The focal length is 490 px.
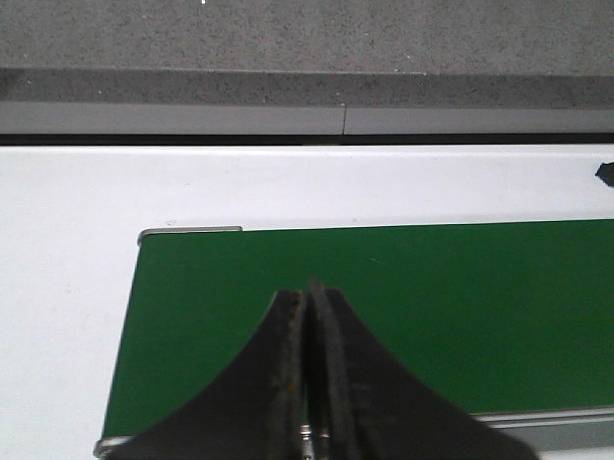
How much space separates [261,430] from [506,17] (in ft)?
2.085

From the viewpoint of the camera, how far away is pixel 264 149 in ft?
1.829

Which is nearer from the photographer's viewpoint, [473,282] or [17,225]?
[473,282]

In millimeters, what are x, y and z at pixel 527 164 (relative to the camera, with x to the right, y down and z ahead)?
(247, -74, 555)

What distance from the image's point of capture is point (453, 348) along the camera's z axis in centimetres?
32.8

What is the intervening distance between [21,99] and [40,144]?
2.25 inches

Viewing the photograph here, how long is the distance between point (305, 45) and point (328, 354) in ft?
1.583

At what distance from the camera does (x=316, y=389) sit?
4.13 inches

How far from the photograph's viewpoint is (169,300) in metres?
0.345

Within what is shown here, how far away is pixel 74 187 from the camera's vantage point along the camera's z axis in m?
0.504

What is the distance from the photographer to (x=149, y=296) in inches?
13.63

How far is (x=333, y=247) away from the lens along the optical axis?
379 millimetres

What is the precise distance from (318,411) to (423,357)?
0.233 m

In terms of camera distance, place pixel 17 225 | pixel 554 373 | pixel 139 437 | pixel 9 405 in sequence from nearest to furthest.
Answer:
pixel 139 437
pixel 554 373
pixel 9 405
pixel 17 225

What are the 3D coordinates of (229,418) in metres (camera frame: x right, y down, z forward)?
(-0.010, 0.025, 0.066)

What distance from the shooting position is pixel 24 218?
0.474 m

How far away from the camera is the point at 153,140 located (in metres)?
0.557

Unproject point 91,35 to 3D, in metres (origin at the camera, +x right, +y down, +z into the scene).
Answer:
(-0.227, -0.205, 0.515)

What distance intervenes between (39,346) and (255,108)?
0.300 m

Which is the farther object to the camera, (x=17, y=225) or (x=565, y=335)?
(x=17, y=225)

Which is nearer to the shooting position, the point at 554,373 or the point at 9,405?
the point at 554,373

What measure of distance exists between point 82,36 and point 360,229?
0.364 metres

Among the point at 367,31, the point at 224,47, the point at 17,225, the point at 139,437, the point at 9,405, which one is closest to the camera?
the point at 139,437
